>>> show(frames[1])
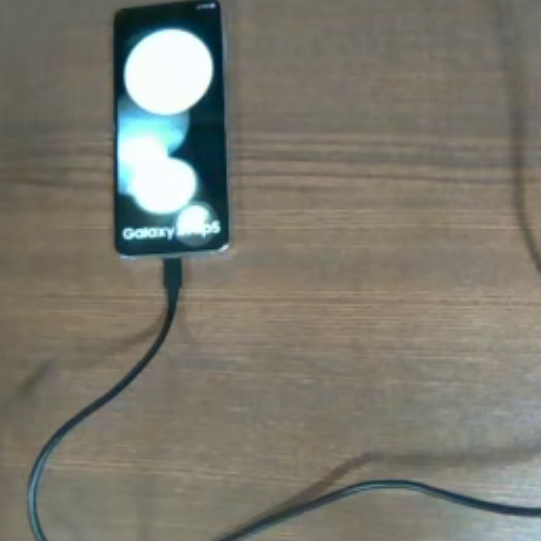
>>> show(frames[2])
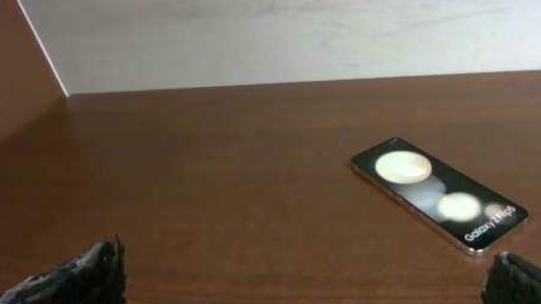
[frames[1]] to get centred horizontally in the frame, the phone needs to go right.
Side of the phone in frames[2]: right.
